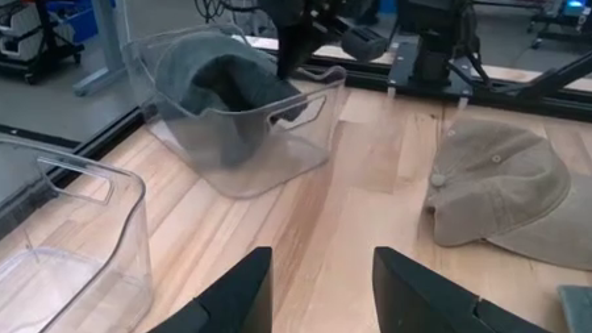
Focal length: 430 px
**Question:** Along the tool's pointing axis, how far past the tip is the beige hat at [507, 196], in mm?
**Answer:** Approximately 261mm

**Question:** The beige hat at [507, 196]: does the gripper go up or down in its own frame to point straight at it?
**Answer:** Down

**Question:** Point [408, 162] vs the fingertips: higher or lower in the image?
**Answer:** Higher

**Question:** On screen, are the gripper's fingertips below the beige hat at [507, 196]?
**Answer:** Yes

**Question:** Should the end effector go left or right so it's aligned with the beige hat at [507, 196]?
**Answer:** Right

